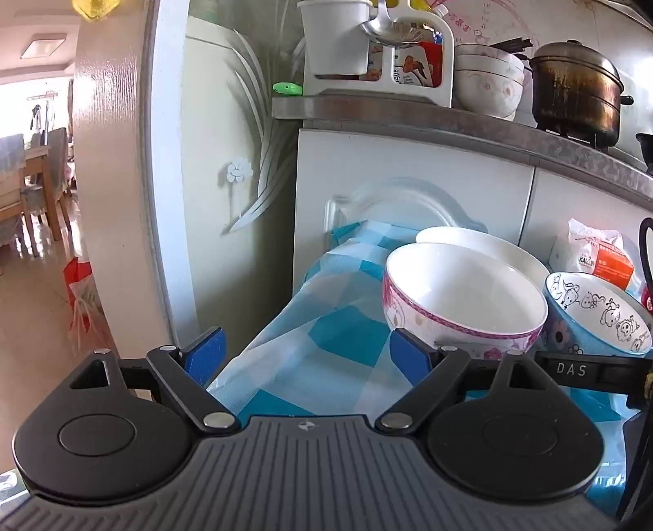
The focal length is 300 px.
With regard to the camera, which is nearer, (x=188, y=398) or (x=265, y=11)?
(x=188, y=398)

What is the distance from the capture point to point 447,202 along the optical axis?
0.489m

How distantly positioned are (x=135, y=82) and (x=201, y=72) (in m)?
0.105

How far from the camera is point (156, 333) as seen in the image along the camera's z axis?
46.7cm

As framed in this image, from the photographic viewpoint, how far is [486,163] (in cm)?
44.0

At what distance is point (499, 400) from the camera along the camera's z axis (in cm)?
6.2

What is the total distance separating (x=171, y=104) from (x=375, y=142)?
32.6 cm

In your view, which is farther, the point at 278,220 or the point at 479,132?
the point at 278,220

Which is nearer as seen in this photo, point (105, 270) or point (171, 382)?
point (171, 382)

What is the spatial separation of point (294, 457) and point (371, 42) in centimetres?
53.9

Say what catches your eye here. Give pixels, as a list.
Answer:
- pink bowl [463,296]

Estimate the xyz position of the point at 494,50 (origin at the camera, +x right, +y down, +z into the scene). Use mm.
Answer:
(287, -338, 358)

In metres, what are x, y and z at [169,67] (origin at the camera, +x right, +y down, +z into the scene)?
(-0.189, -0.240, 0.304)

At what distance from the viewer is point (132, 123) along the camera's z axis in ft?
1.064

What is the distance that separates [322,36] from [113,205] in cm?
42.8

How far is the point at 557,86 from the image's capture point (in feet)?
1.570

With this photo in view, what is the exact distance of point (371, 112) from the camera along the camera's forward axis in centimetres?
45.9

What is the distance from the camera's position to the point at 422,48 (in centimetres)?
39.9
